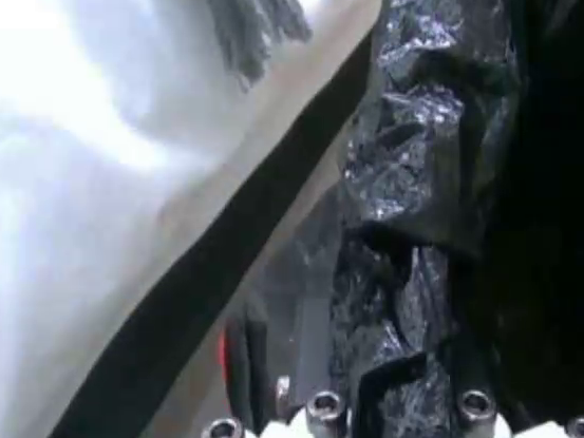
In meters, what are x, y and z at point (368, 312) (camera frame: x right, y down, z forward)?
(0.017, 0.016, 0.114)

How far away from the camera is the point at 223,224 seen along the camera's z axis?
38.5cm

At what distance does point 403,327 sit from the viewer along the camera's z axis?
109 millimetres

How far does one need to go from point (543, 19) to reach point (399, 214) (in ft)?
0.26

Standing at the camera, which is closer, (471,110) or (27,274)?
(471,110)

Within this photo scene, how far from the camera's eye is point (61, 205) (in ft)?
0.74

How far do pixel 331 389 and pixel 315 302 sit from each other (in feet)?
0.07

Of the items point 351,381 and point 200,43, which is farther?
point 200,43

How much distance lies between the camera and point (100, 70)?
9.26 inches

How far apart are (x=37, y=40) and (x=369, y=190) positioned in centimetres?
15.9

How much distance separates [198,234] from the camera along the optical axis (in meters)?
0.34

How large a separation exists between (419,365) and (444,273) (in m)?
0.02

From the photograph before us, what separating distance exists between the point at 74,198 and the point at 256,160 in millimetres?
155

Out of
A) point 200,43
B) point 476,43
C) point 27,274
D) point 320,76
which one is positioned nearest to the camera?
point 476,43

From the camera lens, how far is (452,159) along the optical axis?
0.388 feet

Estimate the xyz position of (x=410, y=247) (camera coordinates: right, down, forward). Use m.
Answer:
(0.027, 0.005, 0.114)

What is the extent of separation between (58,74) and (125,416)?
0.17 m

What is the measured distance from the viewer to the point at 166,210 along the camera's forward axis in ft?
0.90

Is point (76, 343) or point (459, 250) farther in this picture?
point (76, 343)

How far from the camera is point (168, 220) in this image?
27.8cm

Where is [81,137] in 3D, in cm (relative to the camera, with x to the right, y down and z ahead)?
(-8.9, -2.5, 23.0)

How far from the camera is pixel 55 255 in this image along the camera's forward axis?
0.23 metres

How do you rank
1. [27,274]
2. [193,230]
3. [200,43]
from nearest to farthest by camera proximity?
[27,274] < [200,43] < [193,230]
